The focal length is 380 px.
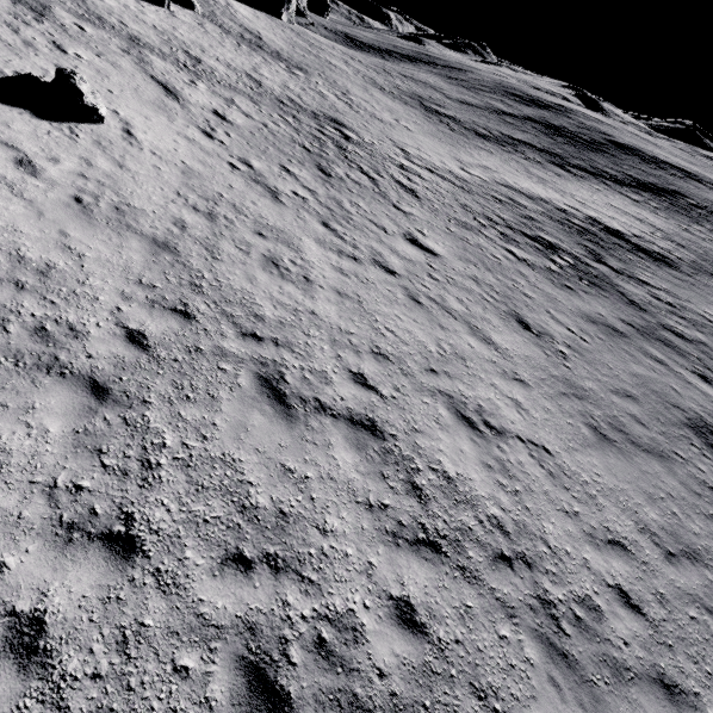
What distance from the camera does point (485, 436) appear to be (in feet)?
26.3

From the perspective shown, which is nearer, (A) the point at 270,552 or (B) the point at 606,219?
(A) the point at 270,552

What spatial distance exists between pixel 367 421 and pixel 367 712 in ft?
13.2

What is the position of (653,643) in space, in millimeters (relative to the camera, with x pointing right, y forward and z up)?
(4690, 6014, -4534)

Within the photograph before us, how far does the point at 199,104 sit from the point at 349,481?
1677 centimetres

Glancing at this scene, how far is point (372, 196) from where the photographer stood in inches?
635

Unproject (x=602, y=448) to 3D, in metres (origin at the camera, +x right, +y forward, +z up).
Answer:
(5.90, 9.23, -2.23)

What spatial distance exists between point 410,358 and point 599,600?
18.1ft

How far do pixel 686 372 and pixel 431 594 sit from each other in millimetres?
14018

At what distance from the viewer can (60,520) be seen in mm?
4183

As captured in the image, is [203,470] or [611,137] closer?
[203,470]

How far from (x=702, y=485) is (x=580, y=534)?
4.98 m

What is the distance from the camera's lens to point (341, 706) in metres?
4.06

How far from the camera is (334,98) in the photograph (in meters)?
28.5

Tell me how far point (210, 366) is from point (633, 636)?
8.07 metres

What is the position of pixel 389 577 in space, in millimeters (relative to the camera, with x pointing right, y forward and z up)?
(451, 5245, -3081)

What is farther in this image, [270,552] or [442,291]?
[442,291]

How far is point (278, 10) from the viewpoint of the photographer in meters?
43.4

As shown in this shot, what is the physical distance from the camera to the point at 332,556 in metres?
5.13

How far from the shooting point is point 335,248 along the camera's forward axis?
11544 millimetres

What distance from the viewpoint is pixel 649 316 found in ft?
55.1

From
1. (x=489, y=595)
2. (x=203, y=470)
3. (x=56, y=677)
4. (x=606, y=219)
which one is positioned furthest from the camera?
(x=606, y=219)

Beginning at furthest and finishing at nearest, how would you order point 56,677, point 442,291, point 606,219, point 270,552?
point 606,219 > point 442,291 > point 270,552 > point 56,677
